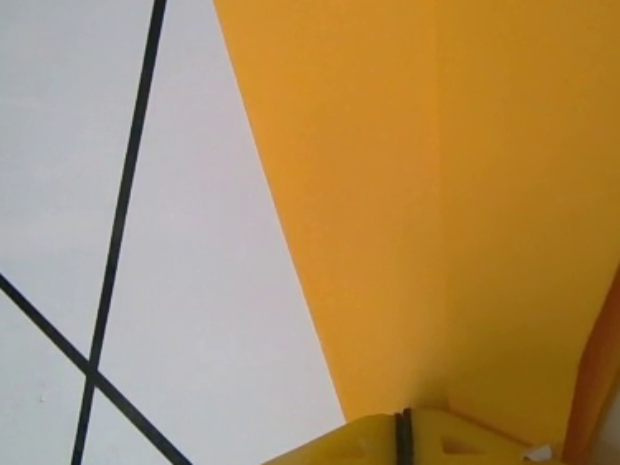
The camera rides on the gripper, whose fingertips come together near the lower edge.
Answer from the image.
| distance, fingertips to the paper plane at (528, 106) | 2.0 inches |
